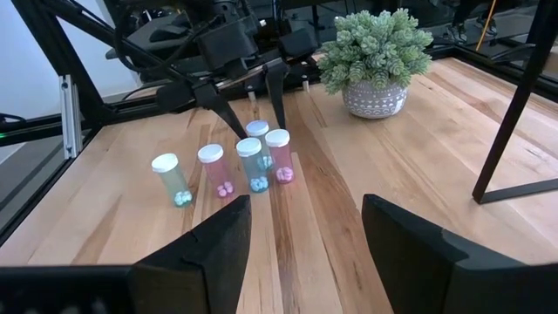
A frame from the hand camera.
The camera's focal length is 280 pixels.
Q: In this image, how far are the gripper's fingertips from the white cap at (210, 153)? (Unit: cm) Leave out the unit.
A: 21.5
Q: Estimate the left/right move needed to align the gripper with the grey patterned pot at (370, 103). (Unit: cm)
A: right by 10.8
Q: How far is it, along the gripper's heading, from the fingertips to the grey patterned pot? (Unit: cm) Leave out the unit.
A: 29.7
